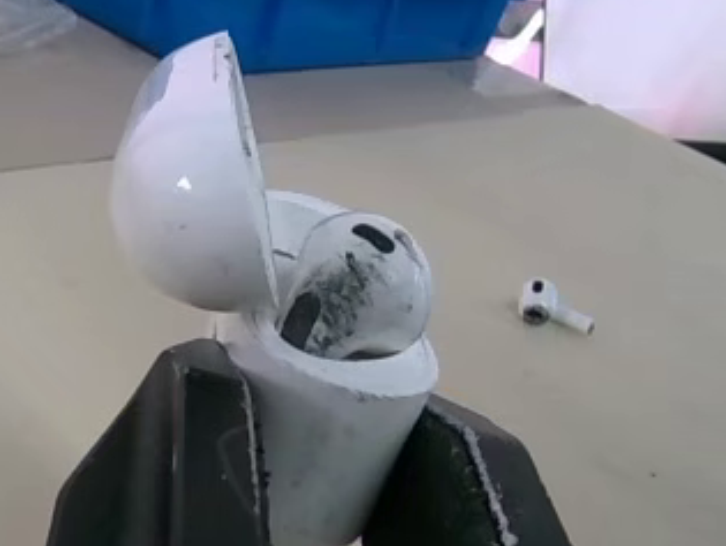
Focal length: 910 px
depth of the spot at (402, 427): 8 centimeters
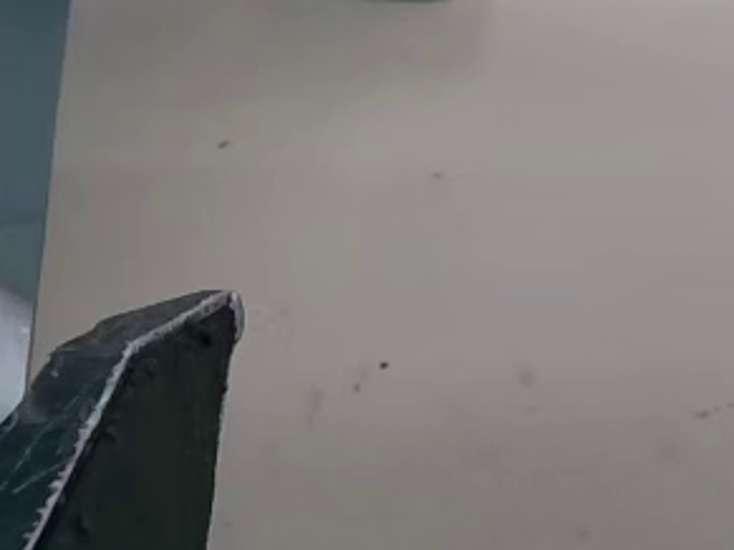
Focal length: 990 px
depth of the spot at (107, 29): 34 centimeters
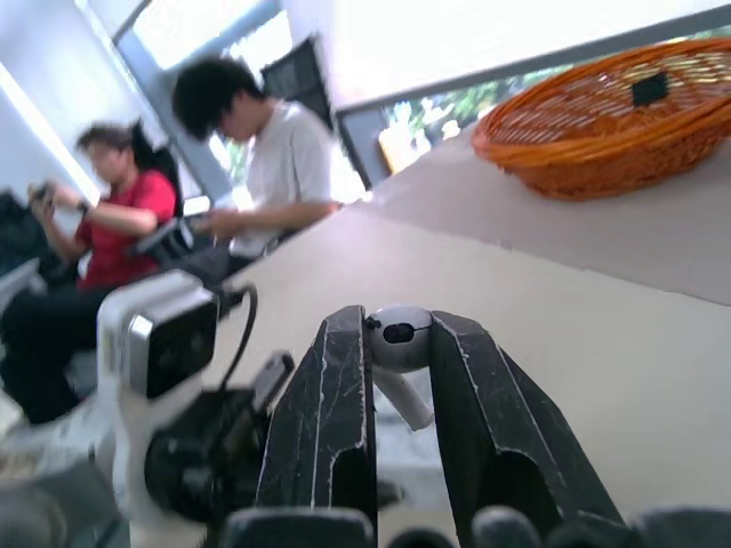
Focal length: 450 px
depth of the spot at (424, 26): 97 centimeters
